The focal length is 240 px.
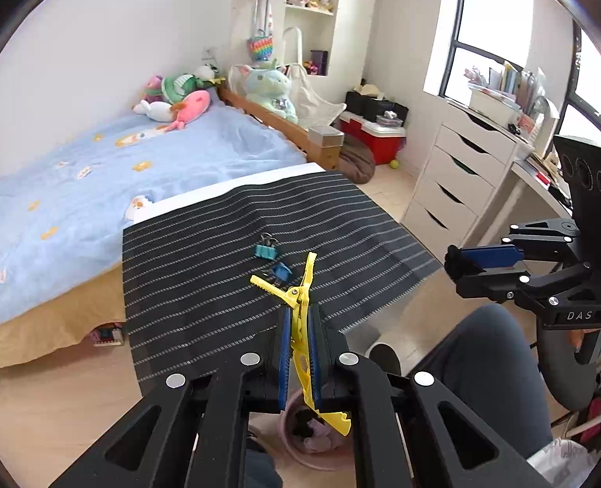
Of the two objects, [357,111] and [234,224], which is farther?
[357,111]

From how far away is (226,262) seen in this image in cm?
29.9

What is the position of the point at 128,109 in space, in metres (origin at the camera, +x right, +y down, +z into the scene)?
(-1.003, -0.804, 0.977)

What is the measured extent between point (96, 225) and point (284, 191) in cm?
44.6

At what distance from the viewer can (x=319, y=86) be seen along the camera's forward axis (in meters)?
1.36

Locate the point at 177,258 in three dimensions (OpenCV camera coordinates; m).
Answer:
(-0.167, 0.018, 0.297)

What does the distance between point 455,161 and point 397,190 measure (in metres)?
0.63

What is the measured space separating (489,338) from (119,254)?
26.24 inches

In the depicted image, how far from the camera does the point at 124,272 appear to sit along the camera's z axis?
0.27 meters

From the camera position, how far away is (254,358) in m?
0.08

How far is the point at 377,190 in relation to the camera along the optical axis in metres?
1.39

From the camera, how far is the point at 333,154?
0.55 meters

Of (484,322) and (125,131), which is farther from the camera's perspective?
(125,131)

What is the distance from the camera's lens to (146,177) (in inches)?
22.02

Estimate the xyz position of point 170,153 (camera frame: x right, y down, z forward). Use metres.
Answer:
(-0.436, -0.311, 0.688)

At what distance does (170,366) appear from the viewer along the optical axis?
197 millimetres

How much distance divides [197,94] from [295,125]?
0.70 m

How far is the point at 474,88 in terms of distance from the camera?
0.64 meters

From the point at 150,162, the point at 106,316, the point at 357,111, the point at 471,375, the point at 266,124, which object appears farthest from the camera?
the point at 357,111

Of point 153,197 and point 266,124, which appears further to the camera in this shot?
point 266,124

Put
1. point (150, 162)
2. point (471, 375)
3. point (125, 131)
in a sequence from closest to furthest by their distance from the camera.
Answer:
point (471, 375) < point (150, 162) < point (125, 131)

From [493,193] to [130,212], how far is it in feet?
3.78

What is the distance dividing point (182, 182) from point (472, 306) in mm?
1191
